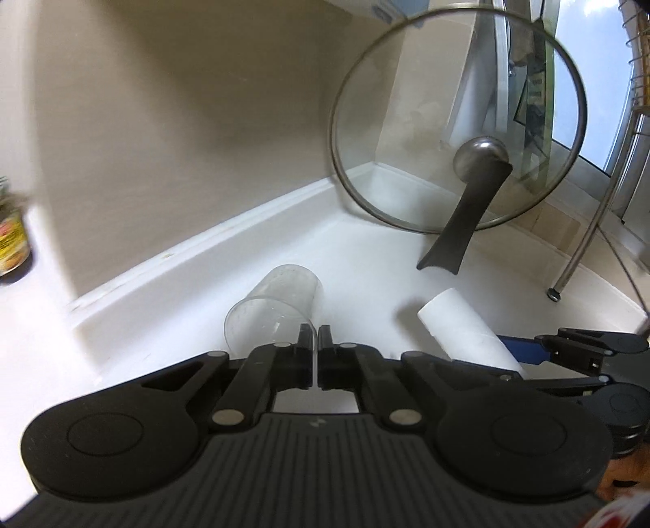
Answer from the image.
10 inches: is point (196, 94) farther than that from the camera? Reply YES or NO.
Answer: NO.
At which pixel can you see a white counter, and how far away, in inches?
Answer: (366, 284), 12 inches
